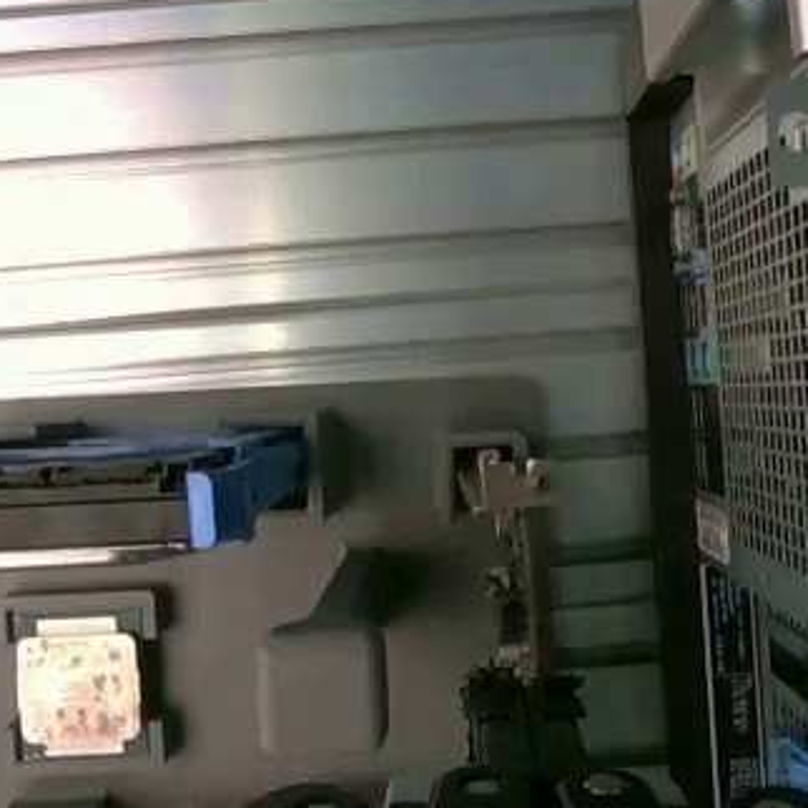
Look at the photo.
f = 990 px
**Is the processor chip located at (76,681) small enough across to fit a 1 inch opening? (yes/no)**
no

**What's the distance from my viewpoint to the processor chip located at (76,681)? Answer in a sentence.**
In camera coordinates, the processor chip located at (76,681) has a depth of 35.1 centimetres.

